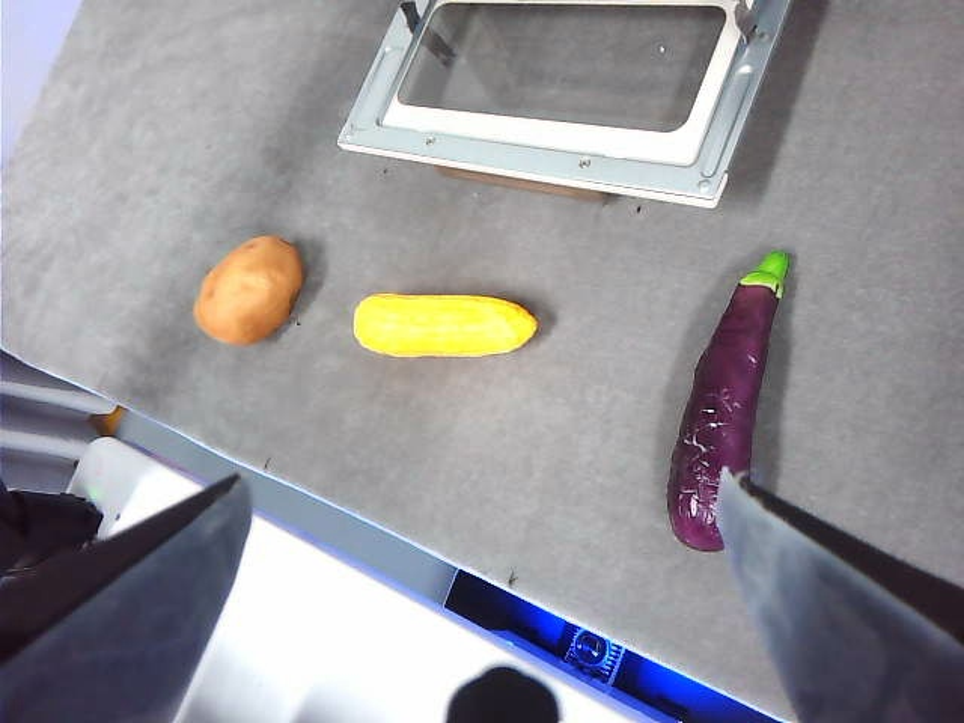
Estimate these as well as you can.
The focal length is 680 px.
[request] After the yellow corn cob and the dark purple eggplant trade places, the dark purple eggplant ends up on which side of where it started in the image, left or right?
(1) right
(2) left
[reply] 2
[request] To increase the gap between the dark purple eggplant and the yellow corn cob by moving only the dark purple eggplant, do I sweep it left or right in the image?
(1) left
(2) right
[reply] 2
